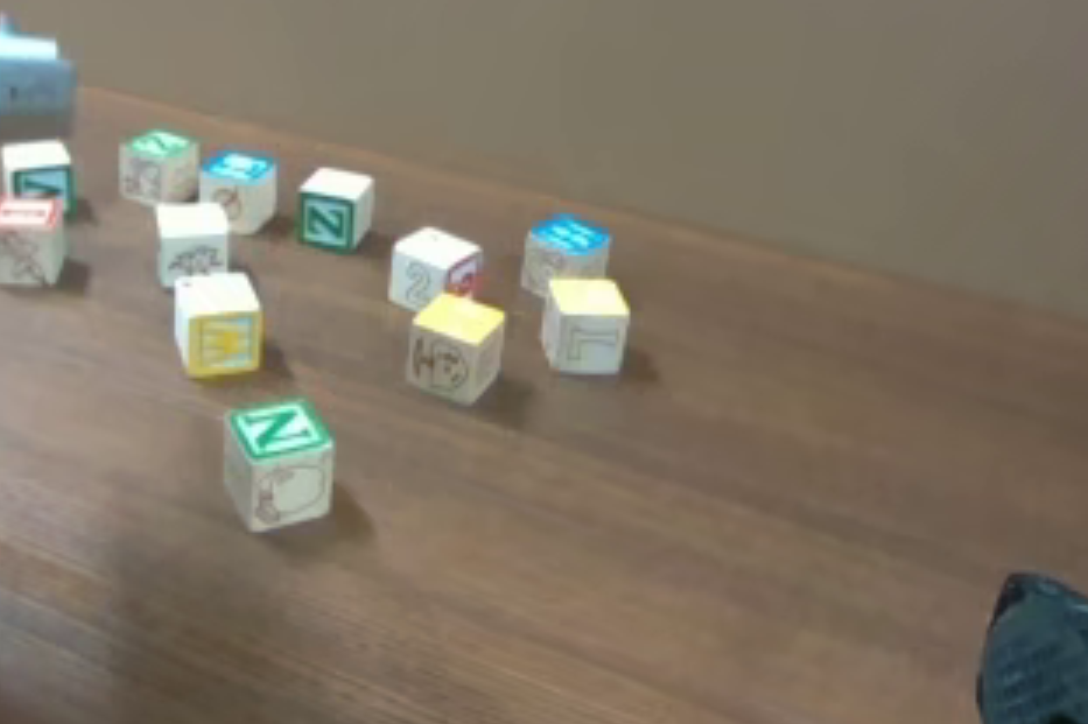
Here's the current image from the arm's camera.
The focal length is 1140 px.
Split the photo with one vertical cut so the pale block at column 281, row 452 and the aeroplane cube at column 460, row 323 land in different parts: is the pale block at column 281, row 452 in the right or left part?
Options: left | right
Answer:
left
Turn the image a quarter turn anticlockwise: which of the pale block at column 281, row 452 or the aeroplane cube at column 460, row 323 is then nearer the right-hand edge?
Options: the pale block | the aeroplane cube
Answer:
the pale block
If the pale block at column 281, row 452 is towed to the right on screen, is it being pulled toward the aeroplane cube at column 460, row 323?
Options: no | yes
Answer:
yes
